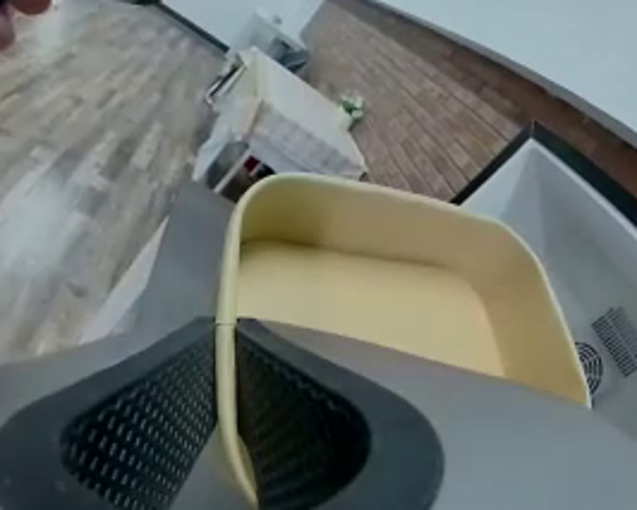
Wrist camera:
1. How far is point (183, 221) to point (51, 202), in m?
0.993 m.
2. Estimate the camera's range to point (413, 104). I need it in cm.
153.3 cm.
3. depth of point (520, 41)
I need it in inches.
39.3 in.
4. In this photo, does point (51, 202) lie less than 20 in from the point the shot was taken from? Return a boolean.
False
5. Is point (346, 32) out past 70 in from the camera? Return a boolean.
True
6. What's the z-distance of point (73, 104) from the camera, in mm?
1515 mm.
